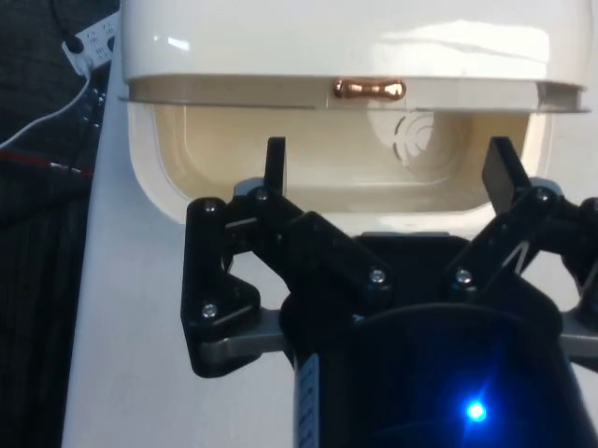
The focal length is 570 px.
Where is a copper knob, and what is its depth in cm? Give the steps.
Pixel: (371, 89)
Opposite edges: (332, 86), (405, 90)
Size in the image = √((405 - 332)² + (90 - 86)²) = 73 px
Real size ≈ 4.3 cm
Distance = focal length × real size / size in the image = 570 × 4.3 / 73 = 33.6 cm
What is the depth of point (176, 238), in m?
0.626
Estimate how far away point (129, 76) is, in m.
0.353
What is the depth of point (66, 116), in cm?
135.5
